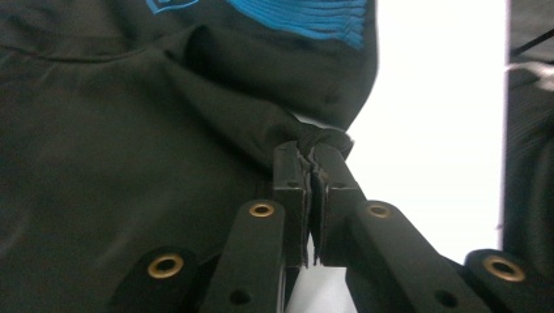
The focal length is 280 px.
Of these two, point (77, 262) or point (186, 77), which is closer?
point (77, 262)

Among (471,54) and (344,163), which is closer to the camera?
(344,163)

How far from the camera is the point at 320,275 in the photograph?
0.347 ft

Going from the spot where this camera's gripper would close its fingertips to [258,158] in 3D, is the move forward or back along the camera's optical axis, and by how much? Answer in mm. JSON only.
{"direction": "forward", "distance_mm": 37}

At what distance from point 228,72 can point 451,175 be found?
0.458ft

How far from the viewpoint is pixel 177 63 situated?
0.592 feet

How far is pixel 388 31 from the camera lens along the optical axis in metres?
0.196

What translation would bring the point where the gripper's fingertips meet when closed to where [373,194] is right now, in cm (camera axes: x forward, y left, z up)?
(2.4, -3.7, -1.1)

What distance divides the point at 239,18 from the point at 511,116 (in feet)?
0.681

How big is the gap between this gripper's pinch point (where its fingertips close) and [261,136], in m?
0.045

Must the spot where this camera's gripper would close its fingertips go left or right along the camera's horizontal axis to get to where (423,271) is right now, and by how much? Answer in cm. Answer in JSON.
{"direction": "right", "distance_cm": 1.8}

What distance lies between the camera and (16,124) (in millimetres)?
177

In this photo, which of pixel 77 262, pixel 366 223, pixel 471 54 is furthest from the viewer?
pixel 471 54

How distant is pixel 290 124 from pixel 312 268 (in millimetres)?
73

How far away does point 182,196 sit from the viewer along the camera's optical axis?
0.452 ft

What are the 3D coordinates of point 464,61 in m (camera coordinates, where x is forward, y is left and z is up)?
(0.176, -0.117, 0.060)

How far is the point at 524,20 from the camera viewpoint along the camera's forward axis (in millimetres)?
1012

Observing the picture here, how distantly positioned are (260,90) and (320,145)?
0.075 m

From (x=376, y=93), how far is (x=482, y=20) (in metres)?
0.102

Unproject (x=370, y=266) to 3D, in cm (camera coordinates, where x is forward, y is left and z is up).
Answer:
(6.2, -2.1, -2.4)

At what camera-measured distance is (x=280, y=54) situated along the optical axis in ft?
0.587

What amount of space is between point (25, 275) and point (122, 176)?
0.193ft

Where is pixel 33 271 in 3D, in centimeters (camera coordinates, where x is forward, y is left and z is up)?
(12.9, 11.2, -5.3)

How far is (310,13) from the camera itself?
209mm

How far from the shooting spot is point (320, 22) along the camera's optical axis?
20.1 cm

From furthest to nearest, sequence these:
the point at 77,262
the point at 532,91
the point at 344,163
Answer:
the point at 532,91, the point at 77,262, the point at 344,163

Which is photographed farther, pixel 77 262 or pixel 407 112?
pixel 407 112
